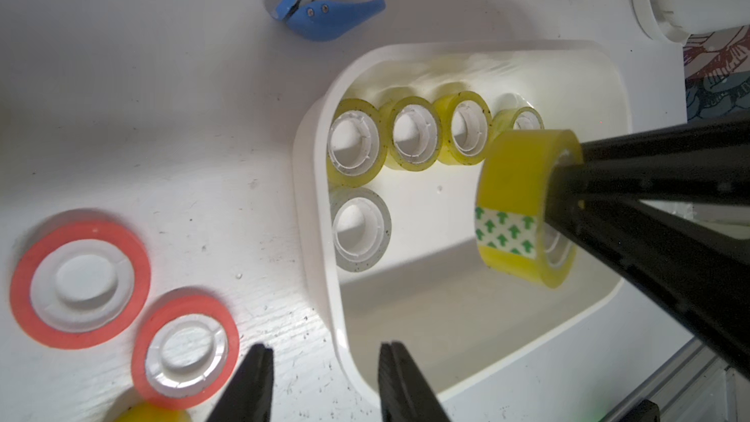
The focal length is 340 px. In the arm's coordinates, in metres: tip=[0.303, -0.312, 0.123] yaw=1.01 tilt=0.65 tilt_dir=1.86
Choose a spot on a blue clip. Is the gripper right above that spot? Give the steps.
Blue clip: pixel (319, 18)
Where the gripper would land: (244, 260)
Error right in the image ≈ 0.035 m
Error up in the image ≈ 0.125 m
Image right, in the arm's axes = (cos(yaw), sin(yaw)) = (cos(1.01), sin(1.01)) = (0.532, 0.847)
Image up, in the arm's axes = (-sin(yaw), cos(yaw)) = (-0.847, 0.532)
Move = error right × image right + error up × image up = 0.035 × (0.532, 0.847) + 0.125 × (-0.847, 0.532) = (-0.087, 0.096) m
Target = tip + move = (0.303, -0.312) + (-0.087, 0.096) = (0.216, -0.216) m
Length of the move = √((-0.087)² + 0.096²) = 0.130 m
Lined up (within 0.02 m)? 0.130 ≥ 0.02, so no
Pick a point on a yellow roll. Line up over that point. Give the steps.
Yellow roll: pixel (522, 246)
Where the gripper would land: (244, 260)
Error right in the image ≈ 0.048 m
Error up in the image ≈ 0.028 m
Image right, in the arm's axes = (cos(yaw), sin(yaw)) = (cos(1.01), sin(1.01)) = (0.532, 0.847)
Image up, in the arm's axes = (-sin(yaw), cos(yaw)) = (-0.847, 0.532)
Move = error right × image right + error up × image up = 0.048 × (0.532, 0.847) + 0.028 × (-0.847, 0.532) = (0.002, 0.056) m
Target = tip + move = (0.303, -0.312) + (0.002, 0.056) = (0.305, -0.256) m
Length of the move = √(0.002² + 0.056²) = 0.056 m
Lined up before moving (within 0.02 m)? 0.056 ≥ 0.02, so no
